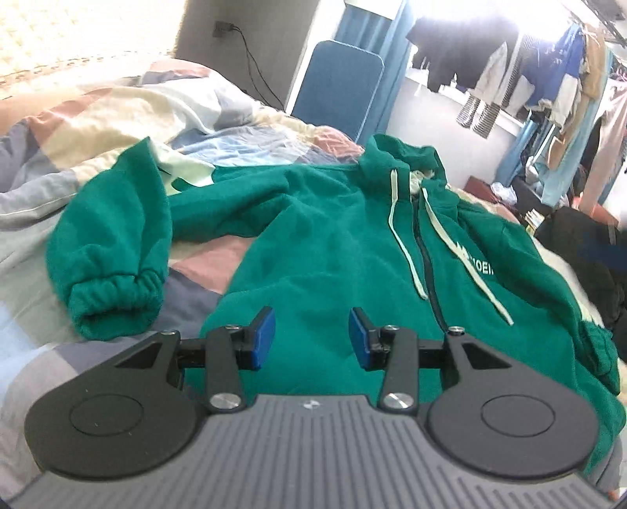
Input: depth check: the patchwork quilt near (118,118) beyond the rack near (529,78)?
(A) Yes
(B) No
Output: B
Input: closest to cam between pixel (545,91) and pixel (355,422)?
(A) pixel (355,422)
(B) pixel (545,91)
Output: A
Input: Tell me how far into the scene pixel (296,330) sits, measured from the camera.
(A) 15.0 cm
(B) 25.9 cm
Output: B
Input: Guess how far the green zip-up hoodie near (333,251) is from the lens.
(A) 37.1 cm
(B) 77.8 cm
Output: A
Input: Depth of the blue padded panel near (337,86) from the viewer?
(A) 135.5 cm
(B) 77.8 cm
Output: A
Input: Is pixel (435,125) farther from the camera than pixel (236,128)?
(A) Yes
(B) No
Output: A
